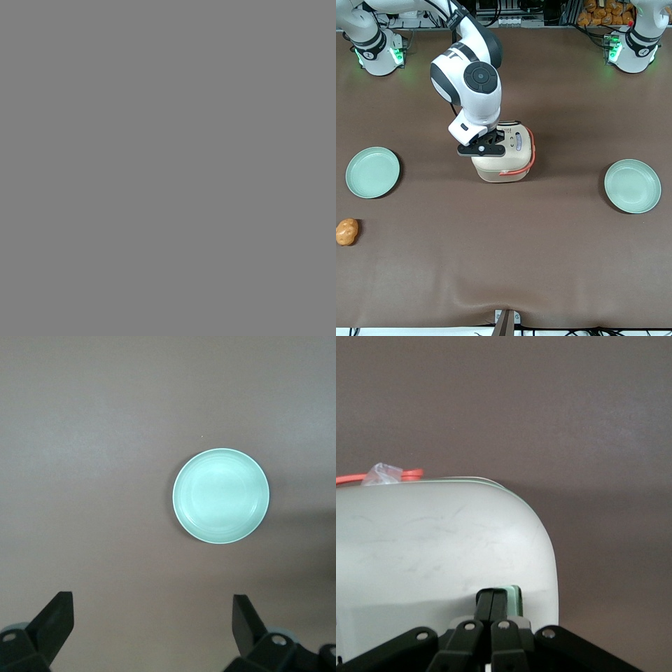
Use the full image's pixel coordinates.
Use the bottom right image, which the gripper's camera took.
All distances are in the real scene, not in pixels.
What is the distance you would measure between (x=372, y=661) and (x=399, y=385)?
278mm

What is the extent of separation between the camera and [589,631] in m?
0.34

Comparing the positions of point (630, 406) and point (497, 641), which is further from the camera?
point (630, 406)

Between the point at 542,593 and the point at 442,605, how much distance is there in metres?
0.06

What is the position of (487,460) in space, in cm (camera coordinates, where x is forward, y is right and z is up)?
(30.7, -1.9, 4.9)

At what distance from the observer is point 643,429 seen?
31.1 cm

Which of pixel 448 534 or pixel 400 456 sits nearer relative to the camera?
pixel 448 534

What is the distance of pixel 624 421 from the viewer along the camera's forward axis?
30.8cm

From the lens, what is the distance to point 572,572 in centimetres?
33.2

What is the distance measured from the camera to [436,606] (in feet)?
0.49

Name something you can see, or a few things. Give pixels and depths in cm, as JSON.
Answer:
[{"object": "green button", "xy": [512, 601], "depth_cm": 14.6}]

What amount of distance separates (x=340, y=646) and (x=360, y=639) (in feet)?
0.04

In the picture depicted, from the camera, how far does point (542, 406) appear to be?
302mm

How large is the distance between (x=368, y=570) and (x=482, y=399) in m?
0.22

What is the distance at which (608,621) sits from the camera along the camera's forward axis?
34.4cm

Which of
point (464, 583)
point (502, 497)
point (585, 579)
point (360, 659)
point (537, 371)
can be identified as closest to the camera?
point (360, 659)

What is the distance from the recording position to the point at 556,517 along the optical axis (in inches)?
12.62

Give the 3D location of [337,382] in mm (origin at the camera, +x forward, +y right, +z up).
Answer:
(288, -175, 128)
